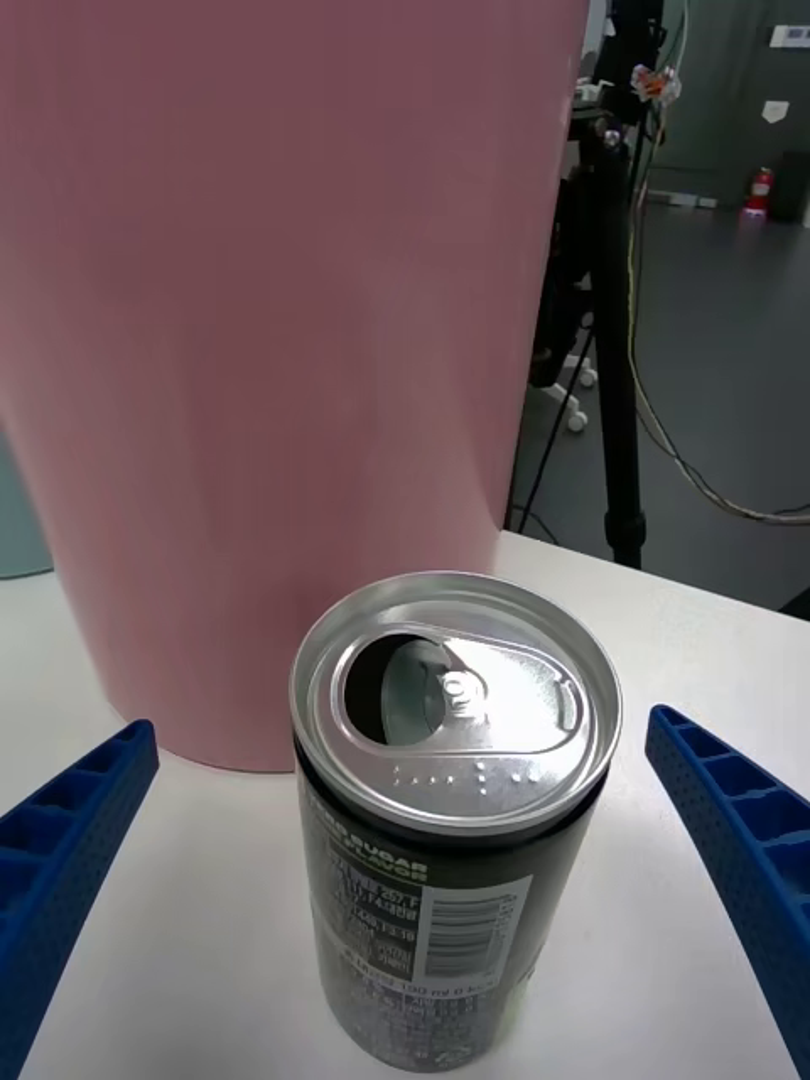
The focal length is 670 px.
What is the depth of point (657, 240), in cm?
476.9
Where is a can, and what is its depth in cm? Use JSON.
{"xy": [448, 773], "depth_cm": 9.3}
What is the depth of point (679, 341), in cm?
303.6
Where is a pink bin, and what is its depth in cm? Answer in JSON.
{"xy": [245, 324], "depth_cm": 11.8}
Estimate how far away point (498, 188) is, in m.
0.125
